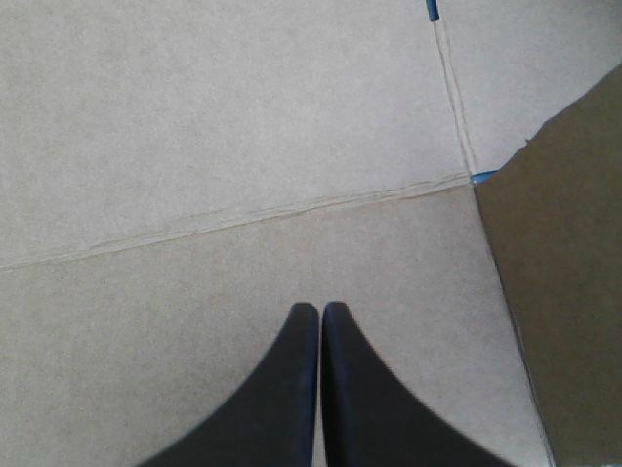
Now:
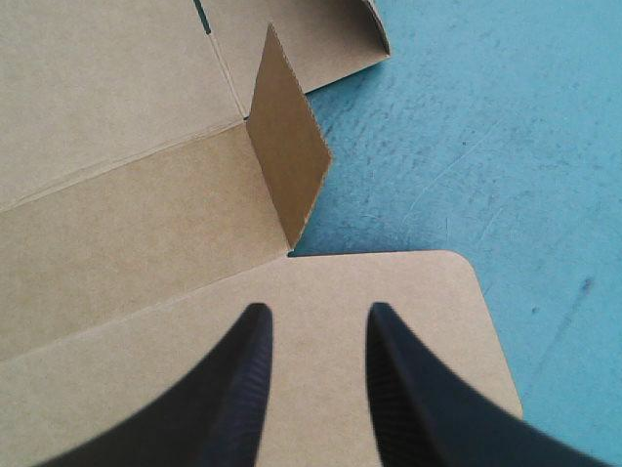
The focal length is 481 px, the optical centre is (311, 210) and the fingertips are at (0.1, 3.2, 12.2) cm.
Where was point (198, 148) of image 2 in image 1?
[381, 214]
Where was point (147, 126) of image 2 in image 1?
[304, 164]
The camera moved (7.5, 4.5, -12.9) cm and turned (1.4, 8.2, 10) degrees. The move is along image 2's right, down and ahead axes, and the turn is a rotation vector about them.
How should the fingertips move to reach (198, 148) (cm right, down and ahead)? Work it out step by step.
Same point in image 1: (381, 214)
Lens distortion: small
With the camera's turn undone = (381, 214) rotated by (-1.4, -8.2, -10) degrees = (313, 219)
Shift in x = 313 - 198 = 115 px
Pixels from centre = 313 - 311 = 2 px
Depth = (focal length * move right - pixels from centre * move ahead) / shift = (481 * 7.5 - 2 * (-12.9)) / 115 = (3607.5 - (-25.8)) / 115 = 3633.3 / 115 = 31.6 cm
Right of the camera = (x - centre x) * depth / focal length = (198 - 311) * 31.6 / 481 = -7.4 cm
Down from the camera = (y - centre y) * depth / focal length = (148 - 210) * 31.6 / 481 = -4.1 cm
From the fingertips = (right, down, depth) - fingertips = (-7.4, -4.1, 31.6) - (0.1, 3.2, 12.2) = (-7.5, -7.3, 19.4) cm
Would closing now pinch that exact spot? no
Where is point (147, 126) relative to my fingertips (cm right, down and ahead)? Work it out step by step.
Same point in image 1: (304, 164)
Lens distortion: small
With the camera's turn undone = (304, 164) rotated by (-1.4, -8.2, -10) degrees = (228, 183)
Shift in x = 228 - 147 = 81 px
Pixels from centre = 228 - 311 = -83 px
Depth = (focal length * move right - pixels from centre * move ahead) / shift = (481 * 7.5 - (-83) * (-12.9)) / 81 = (3607.5 - 1070.7) / 81 = 2536.8 / 81 = 31.3 cm
Right of the camera = (x - centre x) * depth / focal length = (147 - 311) * 31.3 / 481 = -10.7 cm
Down from the camera = (y - centre y) * depth / focal length = (126 - 210) * 31.3 / 481 = -5.5 cm
From the fingertips = (right, down, depth) - fingertips = (-10.7, -5.5, 31.3) - (0.1, 3.2, 12.2) = (-10.8, -8.7, 19.1) cm
Would closing now pinch that exact spot? no
